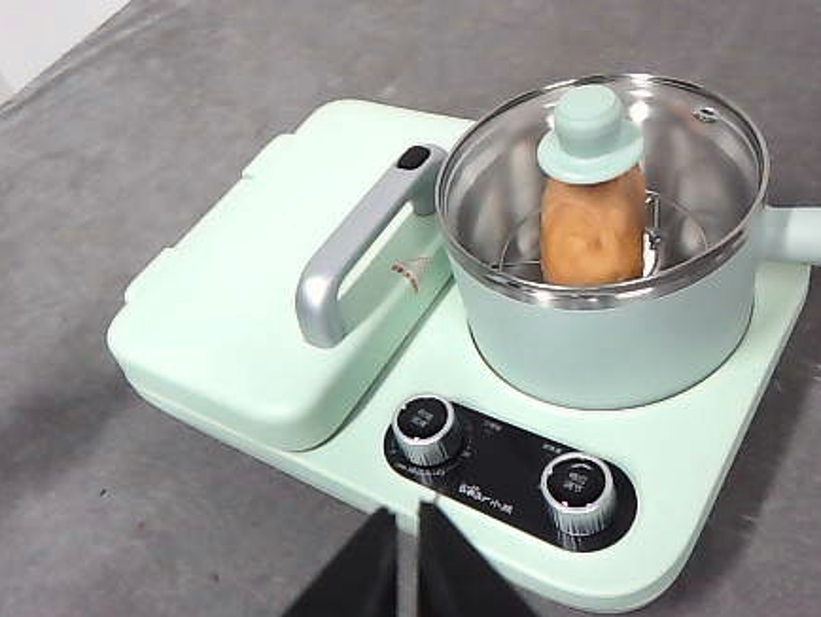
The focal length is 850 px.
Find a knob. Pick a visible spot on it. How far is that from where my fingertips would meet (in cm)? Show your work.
Where the fingertips would meet: pixel (409, 535), depth ≈ 12.3 cm
Knob: pixel (574, 483), depth ≈ 39.0 cm
Ahead = object depth − fingertip depth = 39.0 − 12.3 = 26.7 cm
Right of the fingertips ≈ 7.7 cm
Down from the fingertips ≈ 4.1 cm
Total distance = √(ahead² + right² + down²) = √(26.7² + 7.7² + 4.1²) = 28.1 cm
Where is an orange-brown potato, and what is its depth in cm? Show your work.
Pixel: (591, 224)
Edge pixels: (541, 226), (644, 226)
Span in pixels = 644 − 541 = 103 px
Real span ≈ 4.8 cm
Depth = focal length × real span / span in pixels = 850 × 4.8 / 103 = 39.6 cm
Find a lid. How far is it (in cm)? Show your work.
Pixel: (591, 144)
Edge pixels: (590, 84), (590, 182)
Span in pixels = 182 − 84 = 98 px
Real span ≈ 4.6 cm
Depth = focal length × real span / span in pixels = 850 × 4.6 / 98 = 39.9 cm
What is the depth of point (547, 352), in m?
0.410
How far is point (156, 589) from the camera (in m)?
0.491
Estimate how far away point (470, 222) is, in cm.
44.3
